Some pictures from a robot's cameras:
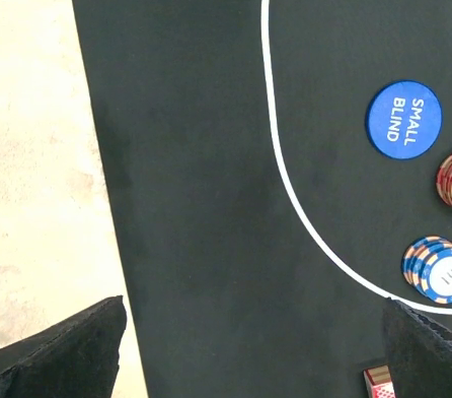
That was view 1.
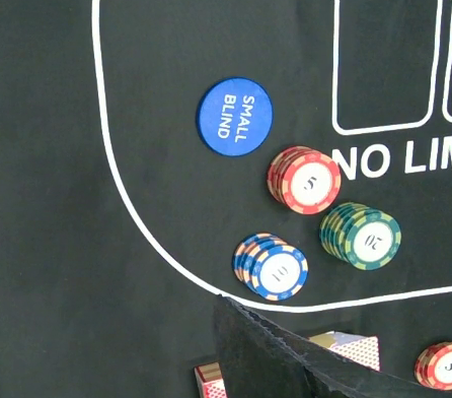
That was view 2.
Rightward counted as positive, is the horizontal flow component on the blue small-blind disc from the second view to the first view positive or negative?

positive

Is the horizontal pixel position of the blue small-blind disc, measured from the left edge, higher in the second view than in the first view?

no

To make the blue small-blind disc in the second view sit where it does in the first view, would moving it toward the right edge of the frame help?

yes

